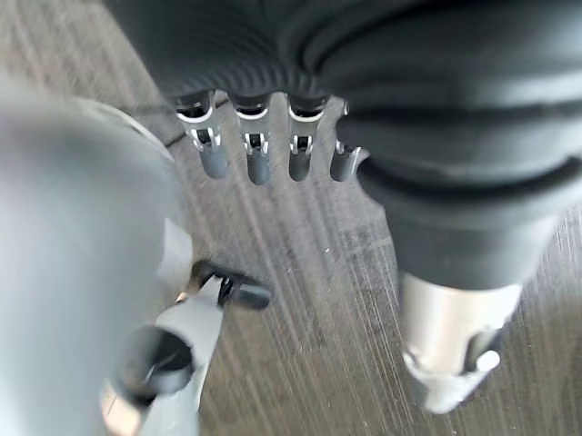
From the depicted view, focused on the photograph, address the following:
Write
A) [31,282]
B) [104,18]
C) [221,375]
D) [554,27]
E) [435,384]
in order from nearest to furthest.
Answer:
1. [554,27]
2. [435,384]
3. [31,282]
4. [104,18]
5. [221,375]

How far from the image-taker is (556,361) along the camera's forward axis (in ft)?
2.416

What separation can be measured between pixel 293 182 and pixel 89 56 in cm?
48.5

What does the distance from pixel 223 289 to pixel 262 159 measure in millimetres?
498

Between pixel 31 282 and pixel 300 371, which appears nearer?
pixel 31 282

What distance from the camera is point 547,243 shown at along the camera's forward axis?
0.679 meters

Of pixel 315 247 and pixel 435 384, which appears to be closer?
pixel 435 384

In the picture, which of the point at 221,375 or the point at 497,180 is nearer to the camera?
the point at 497,180

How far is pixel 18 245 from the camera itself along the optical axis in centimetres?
13.0

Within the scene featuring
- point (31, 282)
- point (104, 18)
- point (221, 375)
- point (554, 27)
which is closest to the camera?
point (554, 27)

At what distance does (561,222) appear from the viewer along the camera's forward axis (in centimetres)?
67.2

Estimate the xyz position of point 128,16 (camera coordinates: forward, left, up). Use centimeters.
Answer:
(7.1, 4.2, 5.4)

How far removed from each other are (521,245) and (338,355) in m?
0.718

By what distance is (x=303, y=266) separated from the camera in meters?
0.671

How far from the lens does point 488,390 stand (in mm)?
743

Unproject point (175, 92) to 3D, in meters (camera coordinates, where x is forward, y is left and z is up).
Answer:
(0.098, 0.042, 0.049)

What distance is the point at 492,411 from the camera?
2.473 feet

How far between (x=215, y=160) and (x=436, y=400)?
16.2cm

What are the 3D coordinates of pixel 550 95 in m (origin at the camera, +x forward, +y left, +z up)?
(0.046, -0.042, 0.023)

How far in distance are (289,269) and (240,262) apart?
11.6 centimetres

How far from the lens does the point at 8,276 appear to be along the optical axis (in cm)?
12.7

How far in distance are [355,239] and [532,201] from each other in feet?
2.015

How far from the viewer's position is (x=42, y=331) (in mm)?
144
